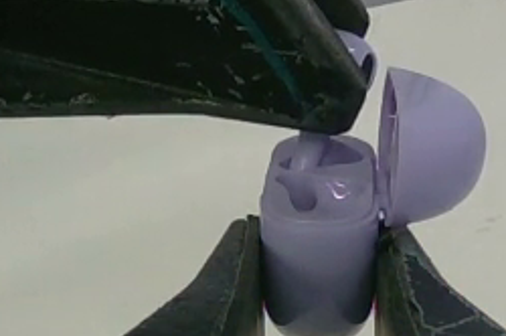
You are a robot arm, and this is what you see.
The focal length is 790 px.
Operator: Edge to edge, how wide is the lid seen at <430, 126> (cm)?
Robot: 1.8cm
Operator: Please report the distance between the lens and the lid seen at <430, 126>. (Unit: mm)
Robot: 130mm
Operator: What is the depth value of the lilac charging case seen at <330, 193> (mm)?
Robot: 133mm
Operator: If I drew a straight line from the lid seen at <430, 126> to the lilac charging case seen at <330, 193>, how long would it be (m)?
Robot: 0.020m
